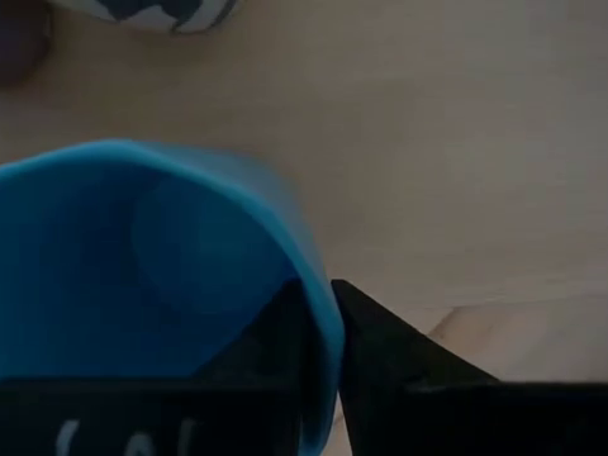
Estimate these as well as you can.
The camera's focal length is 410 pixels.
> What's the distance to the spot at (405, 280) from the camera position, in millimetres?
~170mm
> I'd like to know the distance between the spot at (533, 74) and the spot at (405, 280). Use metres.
~0.090m
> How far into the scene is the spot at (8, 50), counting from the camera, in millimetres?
~140mm
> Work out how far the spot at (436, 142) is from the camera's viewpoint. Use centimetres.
~15.9cm
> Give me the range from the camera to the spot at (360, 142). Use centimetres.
~16.1cm
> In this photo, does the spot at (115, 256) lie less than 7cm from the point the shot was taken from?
No
